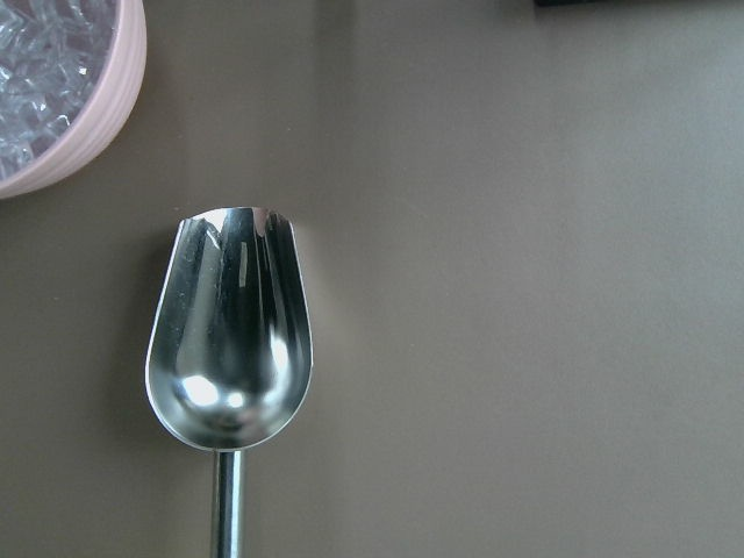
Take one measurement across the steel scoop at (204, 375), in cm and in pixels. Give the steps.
True size ≈ 9.6 cm
Edge pixels: (145, 362), (303, 397)
Size in pixels = √((303 − 145)² + (397 − 362)²) = 162 px
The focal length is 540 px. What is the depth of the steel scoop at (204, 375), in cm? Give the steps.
Distance from the camera = focal length × true size ÷ size in pixels = 540 × 9.6 ÷ 162 = 32.0 cm
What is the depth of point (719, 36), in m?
0.341
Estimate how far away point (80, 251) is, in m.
0.357
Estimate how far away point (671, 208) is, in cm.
34.2
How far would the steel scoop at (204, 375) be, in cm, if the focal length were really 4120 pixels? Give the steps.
Distance from the camera = focal length × true size ÷ size in pixels = 4120 × 9.6 ÷ 162 = 244.1 cm
